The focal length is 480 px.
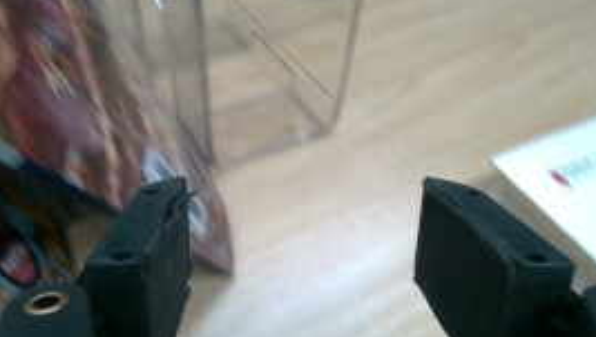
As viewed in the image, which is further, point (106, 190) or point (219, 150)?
point (219, 150)

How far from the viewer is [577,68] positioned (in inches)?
14.34

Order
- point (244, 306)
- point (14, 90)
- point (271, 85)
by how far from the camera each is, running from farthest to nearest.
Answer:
point (271, 85), point (244, 306), point (14, 90)

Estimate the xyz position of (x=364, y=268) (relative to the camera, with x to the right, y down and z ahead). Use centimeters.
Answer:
(3.1, 4.7, 22.8)

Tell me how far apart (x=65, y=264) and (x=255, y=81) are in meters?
0.171

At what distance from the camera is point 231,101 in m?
0.302

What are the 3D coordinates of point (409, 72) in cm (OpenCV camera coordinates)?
(7.6, -6.6, 34.2)

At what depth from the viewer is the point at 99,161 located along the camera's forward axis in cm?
15.0

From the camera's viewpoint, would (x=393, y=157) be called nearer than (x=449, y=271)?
No

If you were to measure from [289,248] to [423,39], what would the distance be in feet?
0.719

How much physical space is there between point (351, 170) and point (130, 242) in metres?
0.209

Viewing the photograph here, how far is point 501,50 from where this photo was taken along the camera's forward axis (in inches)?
14.65

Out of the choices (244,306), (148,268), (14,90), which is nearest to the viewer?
(148,268)

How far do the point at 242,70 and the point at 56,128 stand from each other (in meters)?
0.201

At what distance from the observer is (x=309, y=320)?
0.679 feet

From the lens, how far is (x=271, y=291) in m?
0.215

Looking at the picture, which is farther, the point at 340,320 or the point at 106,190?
the point at 340,320

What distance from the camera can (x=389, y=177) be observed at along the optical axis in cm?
27.1

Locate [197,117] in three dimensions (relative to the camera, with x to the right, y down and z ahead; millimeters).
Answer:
(-49, -25, 233)

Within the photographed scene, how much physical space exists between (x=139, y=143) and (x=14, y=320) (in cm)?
13.3

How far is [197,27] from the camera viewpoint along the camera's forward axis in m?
0.199

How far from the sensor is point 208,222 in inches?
8.17

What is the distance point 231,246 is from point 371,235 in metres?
0.070
